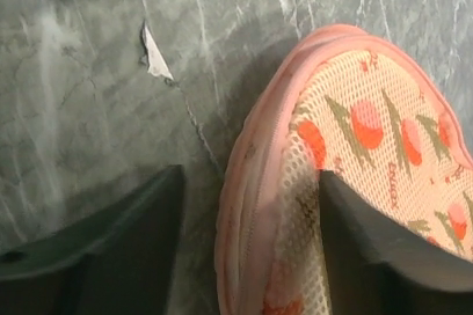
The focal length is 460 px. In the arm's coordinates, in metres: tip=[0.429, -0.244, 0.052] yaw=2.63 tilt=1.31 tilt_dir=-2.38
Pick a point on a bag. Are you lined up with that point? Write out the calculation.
Bag: at (350, 108)
Where the gripper would land if it went straight down: (249, 177)
Error right in the image ≈ 0.054 m
Error up in the image ≈ 0.037 m
Image right, in the arm's axes = (cos(yaw), sin(yaw)) = (cos(2.63), sin(2.63)) = (-0.872, 0.490)
Image up, in the arm's axes = (-sin(yaw), cos(yaw)) = (-0.490, -0.872)
Move = error right · image right + error up · image up = 0.054 · (-0.872, 0.490) + 0.037 · (-0.490, -0.872) = (-0.065, -0.006) m
Target = tip + move = (0.429, -0.244) + (-0.065, -0.006) = (0.364, -0.250) m
Length of the move = √((-0.065)² + (-0.006)²) = 0.065 m
Lined up (within 0.02 m)? 0.065 ≥ 0.02, so no
